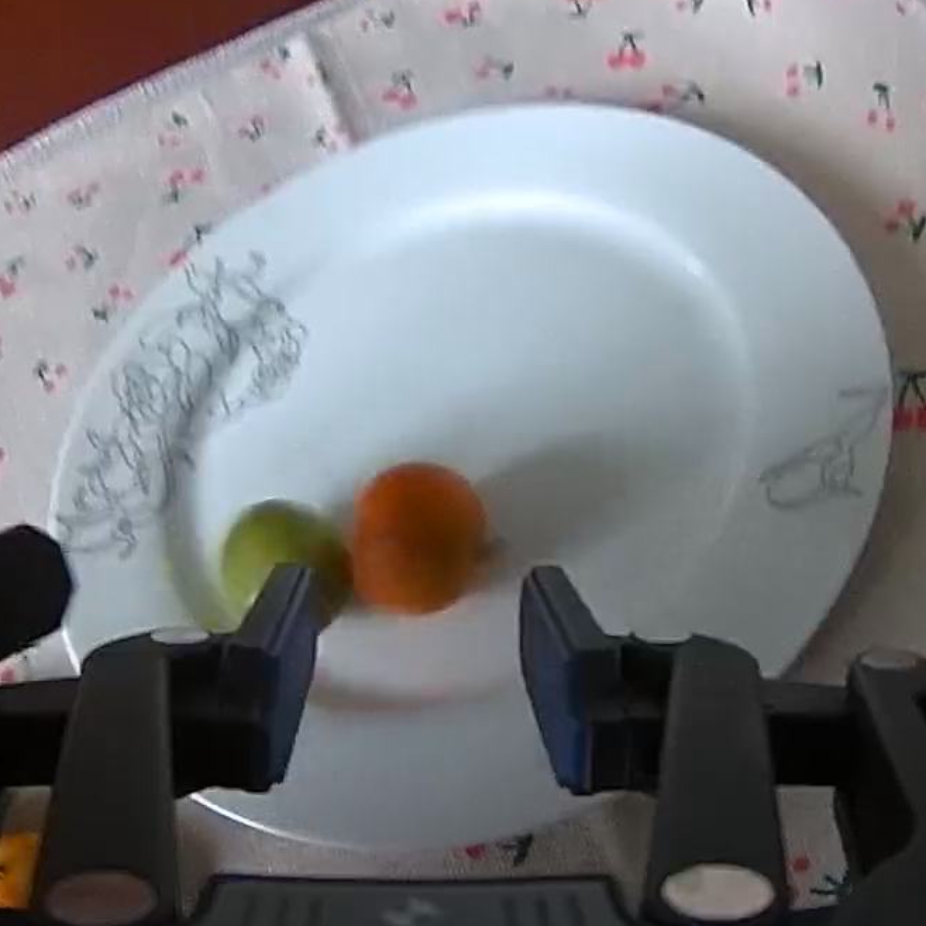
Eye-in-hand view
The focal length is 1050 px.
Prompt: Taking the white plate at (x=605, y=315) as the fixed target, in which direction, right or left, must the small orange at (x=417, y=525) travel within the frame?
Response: right

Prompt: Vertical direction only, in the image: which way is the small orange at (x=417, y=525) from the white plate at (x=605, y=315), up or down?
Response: down

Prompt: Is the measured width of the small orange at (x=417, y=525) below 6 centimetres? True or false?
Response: true

